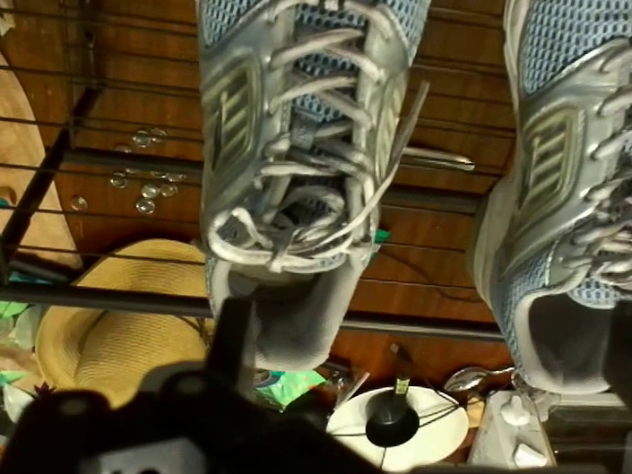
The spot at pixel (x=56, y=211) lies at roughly seventy-five centimetres from the camera.
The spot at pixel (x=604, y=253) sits twenty-eight centimetres from the camera.
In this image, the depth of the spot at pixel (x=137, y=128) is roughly seventy-one centimetres.
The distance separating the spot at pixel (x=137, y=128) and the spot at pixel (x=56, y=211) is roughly fifteen centimetres.
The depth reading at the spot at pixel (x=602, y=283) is twenty-nine centimetres.
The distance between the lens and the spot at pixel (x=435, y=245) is eighty-one centimetres.
